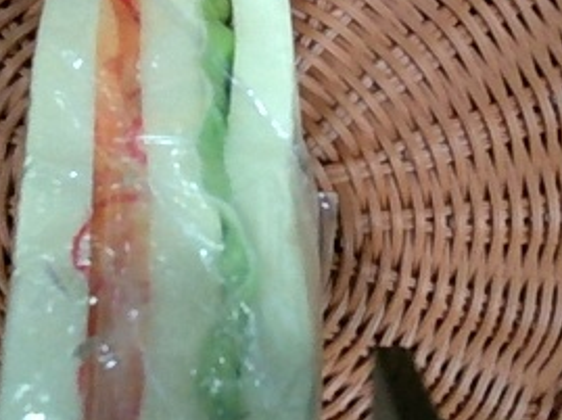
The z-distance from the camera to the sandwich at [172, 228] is 13.6 centimetres.
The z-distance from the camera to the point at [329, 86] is 19.9 centimetres.
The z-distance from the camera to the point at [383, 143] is 20.1 centimetres.
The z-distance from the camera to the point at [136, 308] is 13.1 centimetres.
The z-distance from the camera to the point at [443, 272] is 20.9 centimetres.
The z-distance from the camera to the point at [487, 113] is 19.8 centimetres.
